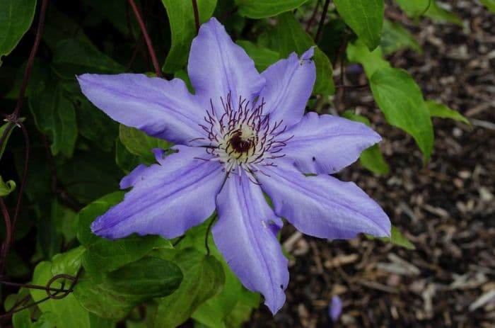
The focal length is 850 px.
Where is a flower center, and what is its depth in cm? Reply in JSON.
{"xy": [243, 135], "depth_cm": 38.0}
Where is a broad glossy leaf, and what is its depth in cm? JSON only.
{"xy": [128, 286], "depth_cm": 37.5}
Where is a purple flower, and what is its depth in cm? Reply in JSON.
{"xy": [237, 159], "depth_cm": 37.9}
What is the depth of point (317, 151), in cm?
37.7
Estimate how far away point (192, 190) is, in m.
0.361
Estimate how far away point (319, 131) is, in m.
0.382
